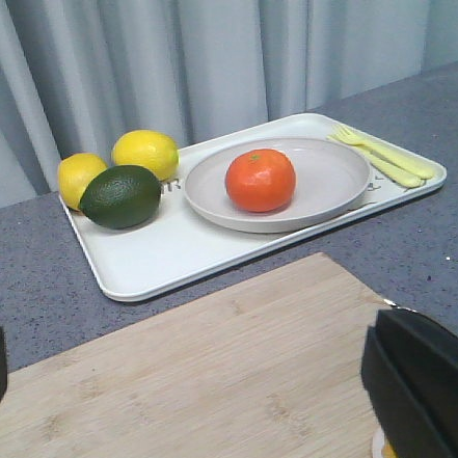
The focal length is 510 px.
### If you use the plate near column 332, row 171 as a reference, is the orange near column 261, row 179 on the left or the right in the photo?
left

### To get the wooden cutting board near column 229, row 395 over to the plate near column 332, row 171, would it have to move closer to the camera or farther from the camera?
farther

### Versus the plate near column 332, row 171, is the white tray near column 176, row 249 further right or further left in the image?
left

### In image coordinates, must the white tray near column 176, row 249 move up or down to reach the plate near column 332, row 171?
up

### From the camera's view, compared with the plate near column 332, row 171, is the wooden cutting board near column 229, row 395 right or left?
left

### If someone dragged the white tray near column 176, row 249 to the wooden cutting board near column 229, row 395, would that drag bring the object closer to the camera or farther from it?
closer

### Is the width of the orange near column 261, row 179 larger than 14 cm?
no

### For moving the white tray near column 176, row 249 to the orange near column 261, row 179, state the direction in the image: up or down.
up

